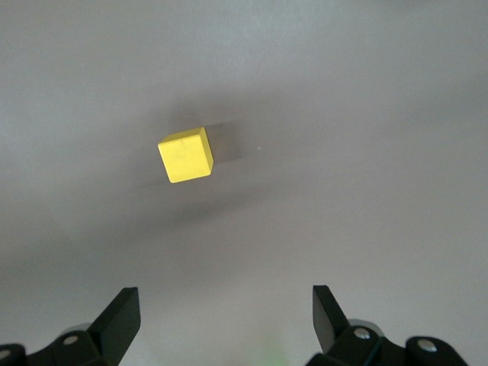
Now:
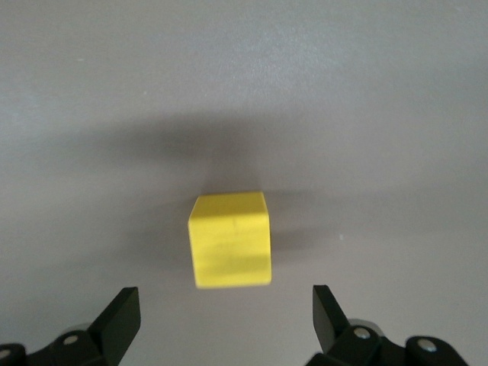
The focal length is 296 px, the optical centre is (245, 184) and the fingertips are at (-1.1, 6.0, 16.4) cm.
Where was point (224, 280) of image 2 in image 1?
[184, 176]
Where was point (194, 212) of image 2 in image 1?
[161, 141]
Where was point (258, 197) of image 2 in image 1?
[199, 129]
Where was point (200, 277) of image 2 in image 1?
[171, 176]
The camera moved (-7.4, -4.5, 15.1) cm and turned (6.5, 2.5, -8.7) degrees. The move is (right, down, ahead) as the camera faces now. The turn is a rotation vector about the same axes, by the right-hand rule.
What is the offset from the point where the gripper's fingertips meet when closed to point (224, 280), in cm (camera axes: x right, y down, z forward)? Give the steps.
Same point in image 1: (184, 176)
Lens distortion: small
Without the rotation = (184, 176) rotated by (-6.5, -2.5, 8.7) degrees = (170, 199)
Parallax in y = 199 - 280 = -81 px
Pixels from centre = 199 - 184 = 15 px
Depth = (focal length * move down - pixels from centre * move ahead) / parallax = (296 * (-4.5) - 15 * 15.1) / (-81) = (-1332 - 226.5) / (-81) = -1558.5 / (-81) = 19.2 cm
Right of the camera = (x - centre x) * depth / focal length = (224 - 245) * 19.2 / 296 = -1.4 cm
Down from the camera = (y - centre y) * depth / focal length = (280 - 184) * 19.2 / 296 = 6.2 cm
From the fingertips = (right, down, depth) - fingertips = (-1.4, 6.2, 19.2) - (-1.1, 6.0, 16.4) = (-0.3, 0.2, 2.8) cm
Between the fingers? no
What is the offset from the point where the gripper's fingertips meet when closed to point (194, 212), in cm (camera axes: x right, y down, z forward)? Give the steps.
Same point in image 1: (161, 141)
Lens distortion: small
Without the rotation = (161, 141) rotated by (-6.5, -2.5, 8.7) degrees = (153, 161)
Parallax in y = 161 - 212 = -51 px
Pixels from centre = 161 - 184 = -23 px
Depth = (focal length * move down - pixels from centre * move ahead) / parallax = (296 * (-4.5) - (-23) * 15.1) / (-51) = (-1332 - (-347.3)) / (-51) = -984.7 / (-51) = 19.3 cm
Right of the camera = (x - centre x) * depth / focal length = (194 - 245) * 19.3 / 296 = -3.3 cm
Down from the camera = (y - centre y) * depth / focal length = (212 - 184) * 19.3 / 296 = 1.8 cm
From the fingertips = (right, down, depth) - fingertips = (-3.3, 1.8, 19.3) - (-1.1, 6.0, 16.4) = (-2.2, -4.2, 2.9) cm
Between the fingers? no
